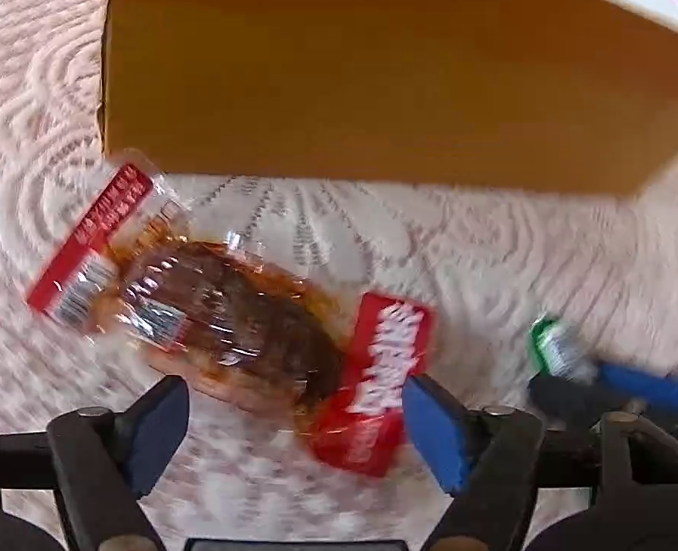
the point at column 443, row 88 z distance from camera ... 20 cm.
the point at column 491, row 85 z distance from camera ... 20 cm.
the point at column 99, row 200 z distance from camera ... 17 cm.
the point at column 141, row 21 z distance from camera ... 15 cm.
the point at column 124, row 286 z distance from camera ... 16 cm.
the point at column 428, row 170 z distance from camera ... 24 cm.
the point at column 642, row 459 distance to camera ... 8 cm.
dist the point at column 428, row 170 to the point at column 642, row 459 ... 17 cm.
